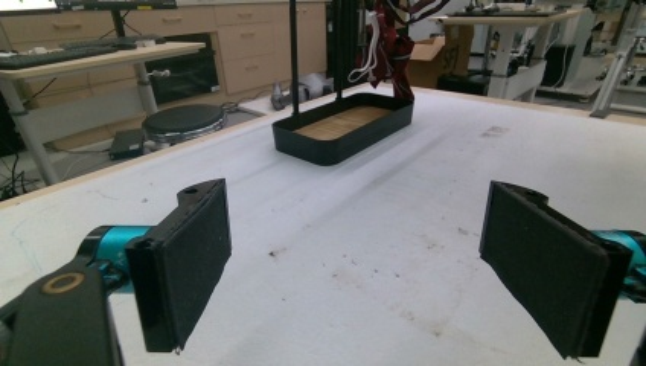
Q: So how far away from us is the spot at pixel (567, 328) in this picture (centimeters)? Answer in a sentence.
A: The distance from the camera to the spot at pixel (567, 328) is 6.8 centimeters.
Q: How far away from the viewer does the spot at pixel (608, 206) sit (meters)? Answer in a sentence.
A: In camera coordinates, the spot at pixel (608, 206) has a depth of 0.279 meters.
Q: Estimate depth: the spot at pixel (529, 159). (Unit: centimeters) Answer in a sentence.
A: The spot at pixel (529, 159) lies at roughly 36.3 centimeters from the camera.
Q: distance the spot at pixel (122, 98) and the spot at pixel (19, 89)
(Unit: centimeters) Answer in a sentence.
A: The direct distance between the spot at pixel (122, 98) and the spot at pixel (19, 89) works out to 45.4 centimeters.
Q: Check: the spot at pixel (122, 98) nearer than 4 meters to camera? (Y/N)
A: Y
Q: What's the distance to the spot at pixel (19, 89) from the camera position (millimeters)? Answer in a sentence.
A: Along the camera's viewing axis, the spot at pixel (19, 89) is 1356 millimeters out.
